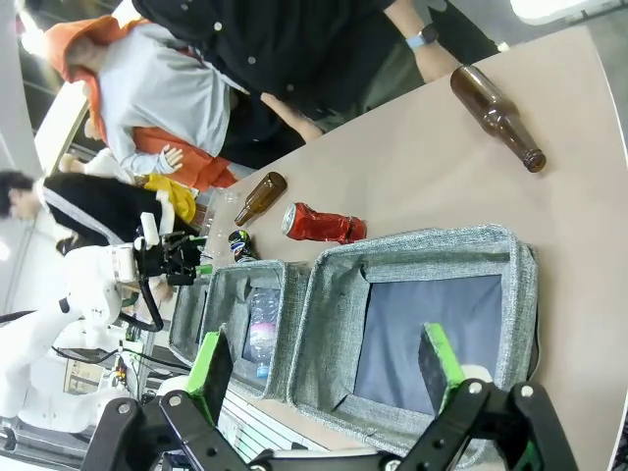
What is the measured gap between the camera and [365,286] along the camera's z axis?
1.637 feet

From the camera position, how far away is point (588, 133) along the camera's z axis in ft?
0.985

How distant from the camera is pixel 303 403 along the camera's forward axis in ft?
1.427

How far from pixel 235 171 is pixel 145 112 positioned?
0.468 m

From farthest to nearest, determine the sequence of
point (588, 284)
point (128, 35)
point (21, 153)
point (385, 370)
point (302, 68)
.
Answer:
point (21, 153), point (128, 35), point (302, 68), point (385, 370), point (588, 284)

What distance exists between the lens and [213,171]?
1399mm

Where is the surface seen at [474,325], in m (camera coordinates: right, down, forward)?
(0.173, 0.090, 0.350)

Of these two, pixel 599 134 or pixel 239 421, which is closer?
pixel 599 134

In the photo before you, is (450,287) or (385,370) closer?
(450,287)

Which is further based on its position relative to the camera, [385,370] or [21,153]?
[21,153]

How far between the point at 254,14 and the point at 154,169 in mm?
835

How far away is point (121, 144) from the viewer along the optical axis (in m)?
1.177

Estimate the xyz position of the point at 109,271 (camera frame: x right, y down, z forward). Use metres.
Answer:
(-0.421, 0.060, 0.645)

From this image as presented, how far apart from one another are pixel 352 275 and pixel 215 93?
96.0cm

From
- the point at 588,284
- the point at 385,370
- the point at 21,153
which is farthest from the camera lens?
the point at 21,153

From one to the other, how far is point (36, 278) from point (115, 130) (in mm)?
4467

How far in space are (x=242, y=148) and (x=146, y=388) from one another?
1848 mm

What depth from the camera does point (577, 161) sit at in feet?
1.008

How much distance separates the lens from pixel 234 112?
1225mm

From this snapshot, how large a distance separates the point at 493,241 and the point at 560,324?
0.360 ft

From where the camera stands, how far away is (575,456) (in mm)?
216

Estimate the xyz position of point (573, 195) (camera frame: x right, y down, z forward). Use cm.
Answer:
(27.5, -4.9, 30.5)

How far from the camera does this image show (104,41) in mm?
976
